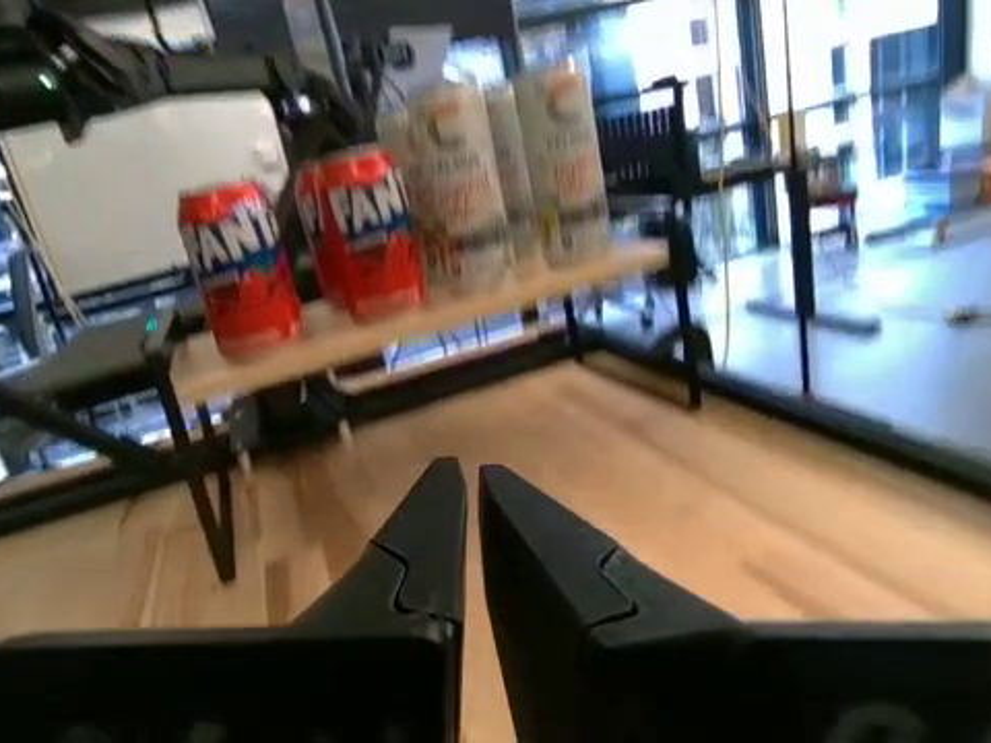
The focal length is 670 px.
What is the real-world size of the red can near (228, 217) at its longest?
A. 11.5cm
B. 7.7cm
A. 11.5cm
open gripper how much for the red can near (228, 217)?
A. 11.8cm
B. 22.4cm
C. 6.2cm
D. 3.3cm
C. 6.2cm
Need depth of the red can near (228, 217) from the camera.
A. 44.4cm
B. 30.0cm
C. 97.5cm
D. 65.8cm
A. 44.4cm
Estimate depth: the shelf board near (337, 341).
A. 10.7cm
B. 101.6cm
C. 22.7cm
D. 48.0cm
D. 48.0cm
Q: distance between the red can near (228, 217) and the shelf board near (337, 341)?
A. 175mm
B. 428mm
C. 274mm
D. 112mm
D. 112mm
